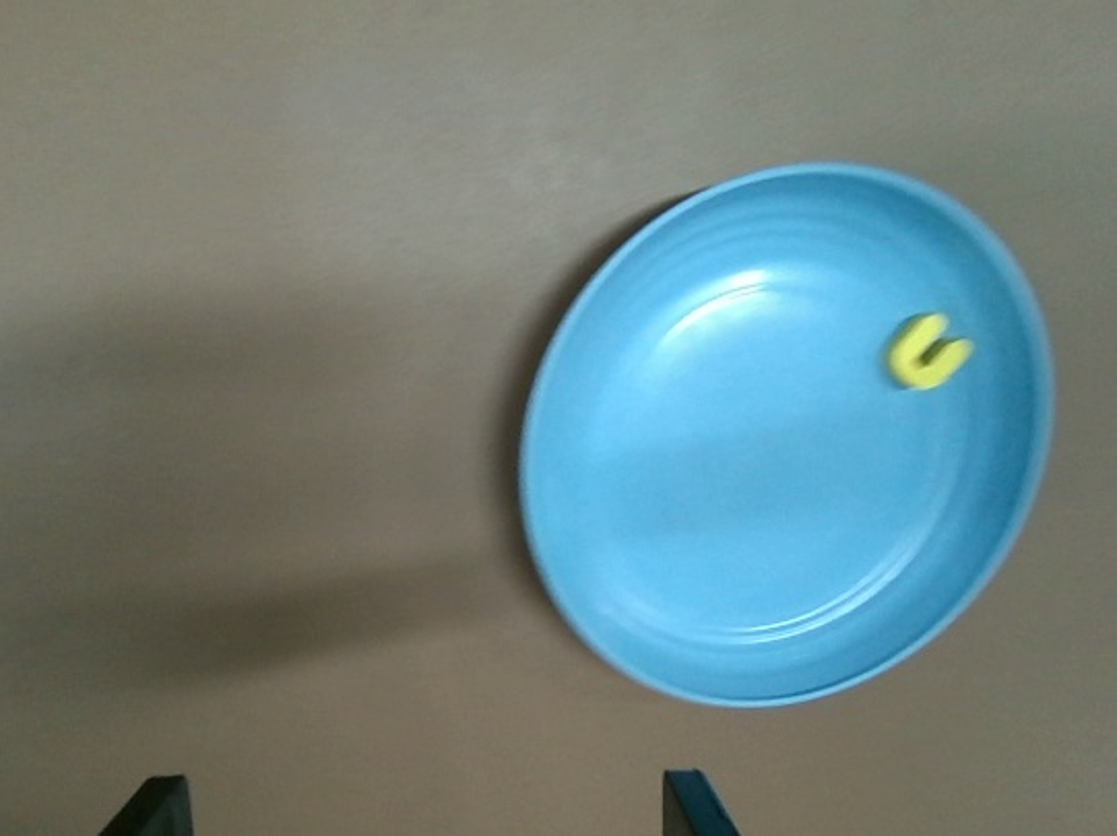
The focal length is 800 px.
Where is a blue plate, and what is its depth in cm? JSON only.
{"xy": [746, 533], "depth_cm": 31.2}
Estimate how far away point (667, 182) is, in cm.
27.6
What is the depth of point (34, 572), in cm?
28.4
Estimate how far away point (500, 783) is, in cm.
33.3
